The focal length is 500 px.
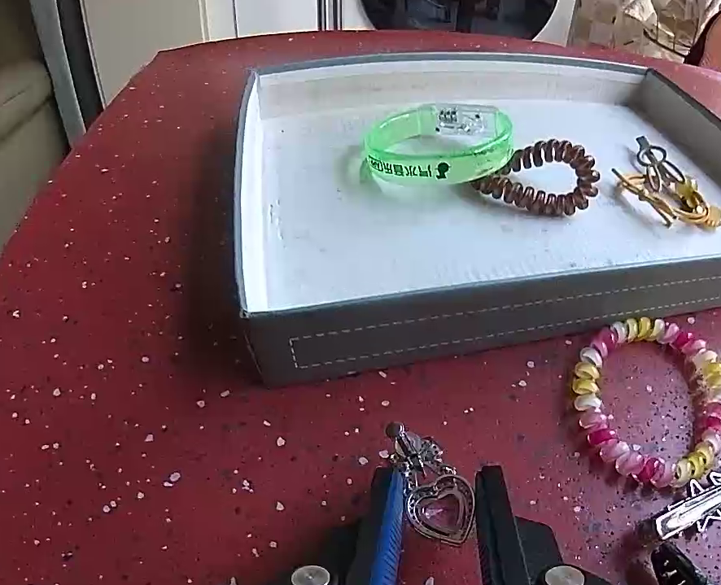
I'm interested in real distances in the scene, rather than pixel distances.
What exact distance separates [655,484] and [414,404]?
0.084 m

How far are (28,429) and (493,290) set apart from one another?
182 mm

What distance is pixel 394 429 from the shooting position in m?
0.137

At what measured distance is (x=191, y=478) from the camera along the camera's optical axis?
147 mm

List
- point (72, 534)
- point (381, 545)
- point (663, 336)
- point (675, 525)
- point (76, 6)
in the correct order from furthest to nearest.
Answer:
point (76, 6) > point (663, 336) > point (72, 534) > point (675, 525) > point (381, 545)

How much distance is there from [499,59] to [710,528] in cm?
30.1

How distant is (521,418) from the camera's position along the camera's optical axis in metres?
0.155

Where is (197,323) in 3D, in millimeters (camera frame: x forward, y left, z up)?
(194, 66, -11)

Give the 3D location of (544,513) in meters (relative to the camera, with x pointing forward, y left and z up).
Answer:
(0.132, -0.054, -0.066)

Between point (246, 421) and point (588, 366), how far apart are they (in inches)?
4.66

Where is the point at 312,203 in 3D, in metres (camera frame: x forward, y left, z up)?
(0.237, 0.023, 0.042)

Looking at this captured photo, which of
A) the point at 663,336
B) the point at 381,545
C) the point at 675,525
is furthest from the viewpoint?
the point at 663,336

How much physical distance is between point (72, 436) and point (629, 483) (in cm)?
19.7

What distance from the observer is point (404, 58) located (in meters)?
0.299

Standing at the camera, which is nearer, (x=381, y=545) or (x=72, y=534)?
(x=381, y=545)

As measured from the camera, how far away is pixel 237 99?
34.7cm

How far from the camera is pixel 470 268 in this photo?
20.1cm

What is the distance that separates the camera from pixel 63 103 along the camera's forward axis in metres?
0.947

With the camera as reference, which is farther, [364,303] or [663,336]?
[663,336]

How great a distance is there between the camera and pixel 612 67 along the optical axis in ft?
1.029

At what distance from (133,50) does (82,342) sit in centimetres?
94.4

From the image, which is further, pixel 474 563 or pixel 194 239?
pixel 194 239

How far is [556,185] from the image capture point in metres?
0.244
